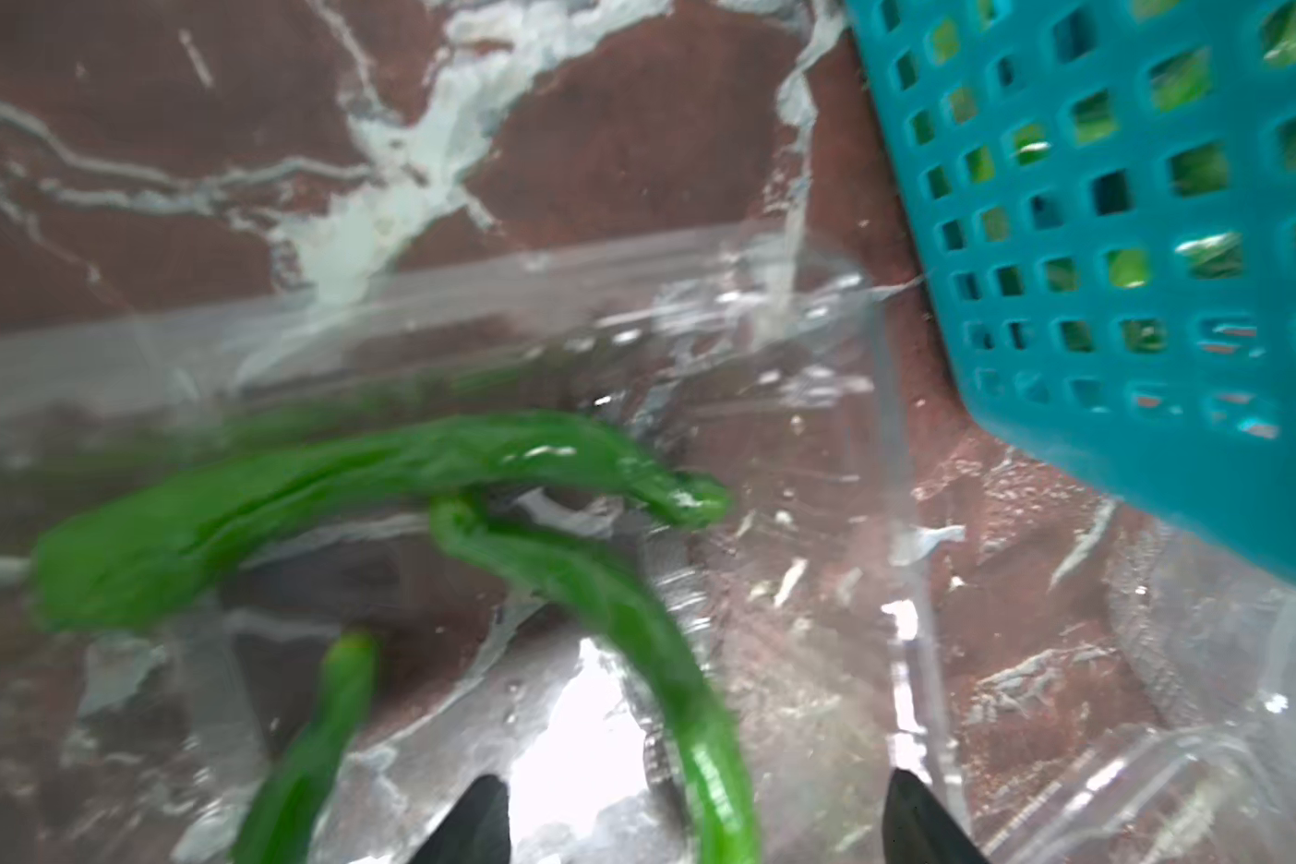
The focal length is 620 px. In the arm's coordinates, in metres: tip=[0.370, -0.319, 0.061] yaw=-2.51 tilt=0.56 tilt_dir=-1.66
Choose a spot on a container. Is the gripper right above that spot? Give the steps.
Container: pixel (33, 774)
Going straight down, the gripper lands at: (619, 687)
Gap right in the image ~ -0.096 m
Gap up in the image ~ 0.002 m
Image right, in the arm's axes = (cos(yaw), sin(yaw)) = (cos(-2.51), sin(-2.51)) = (-0.807, -0.590)
Image up, in the arm's axes = (-sin(yaw), cos(yaw)) = (0.590, -0.807)
Move = gap right * image right + gap up * image up = -0.096 * (-0.807, -0.590) + 0.002 * (0.590, -0.807) = (0.079, 0.055) m
Goal = tip + move = (0.370, -0.319) + (0.079, 0.055) = (0.449, -0.264) m
Distance to move = sqrt(0.079**2 + 0.055**2) = 0.096 m
Lined up (within 0.02 m)? 0.096 >= 0.02, so no
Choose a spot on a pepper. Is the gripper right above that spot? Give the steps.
Pepper: pixel (569, 570)
Going straight down, the gripper lands at: (619, 687)
Gap right in the image ~ -0.012 m
Gap up in the image ~ 0.027 m
Image right, in the arm's axes = (cos(yaw), sin(yaw)) = (cos(-2.51), sin(-2.51)) = (-0.807, -0.590)
Image up, in the arm's axes = (-sin(yaw), cos(yaw)) = (0.590, -0.807)
Move = gap right * image right + gap up * image up = -0.012 * (-0.807, -0.590) + 0.027 * (0.590, -0.807) = (0.026, -0.015) m
Goal = tip + move = (0.370, -0.319) + (0.026, -0.015) = (0.396, -0.334) m
Distance to move = sqrt(0.026**2 + (-0.015)**2) = 0.030 m
Lined up (within 0.02 m)? 0.030 >= 0.02, so no
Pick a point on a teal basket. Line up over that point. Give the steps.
Teal basket: pixel (1233, 131)
Going straight down, the gripper lands at: (619, 687)
Gap right in the image ~ 0.054 m
Gap up in the image ~ 0.087 m
Image right, in the arm's axes = (cos(yaw), sin(yaw)) = (cos(-2.51), sin(-2.51)) = (-0.807, -0.590)
Image up, in the arm's axes = (-sin(yaw), cos(yaw)) = (0.590, -0.807)
Move = gap right * image right + gap up * image up = 0.054 * (-0.807, -0.590) + 0.087 * (0.590, -0.807) = (0.008, -0.102) m
Goal = tip + move = (0.370, -0.319) + (0.008, -0.102) = (0.378, -0.421) m
Distance to move = sqrt(0.008**2 + (-0.102)**2) = 0.102 m
Lined up already (within 0.02 m)? 0.102 >= 0.02, so no
